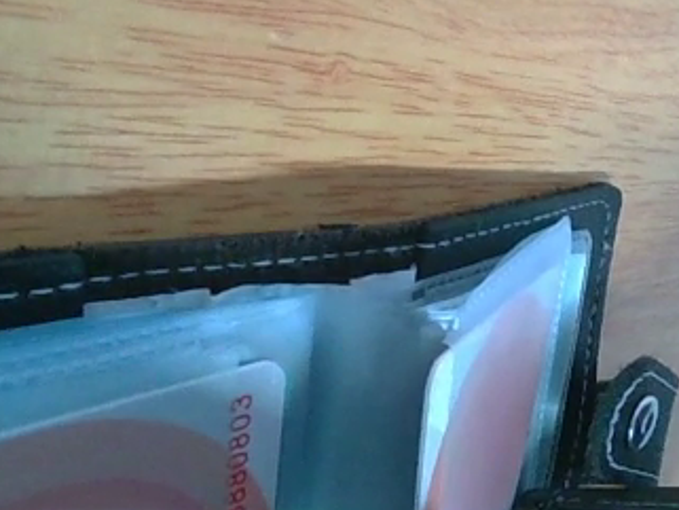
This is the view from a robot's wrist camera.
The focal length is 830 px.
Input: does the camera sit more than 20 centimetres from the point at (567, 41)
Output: no
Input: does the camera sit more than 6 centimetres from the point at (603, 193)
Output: yes
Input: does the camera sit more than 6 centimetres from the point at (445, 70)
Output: yes
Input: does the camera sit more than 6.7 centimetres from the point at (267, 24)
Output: yes
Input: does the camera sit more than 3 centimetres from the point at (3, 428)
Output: yes
